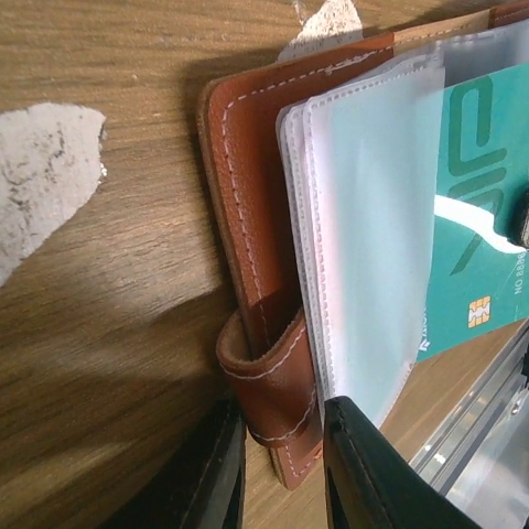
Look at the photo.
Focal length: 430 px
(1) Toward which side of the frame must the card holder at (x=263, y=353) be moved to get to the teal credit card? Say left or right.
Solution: right
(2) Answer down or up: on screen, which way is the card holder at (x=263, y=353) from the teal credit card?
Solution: down
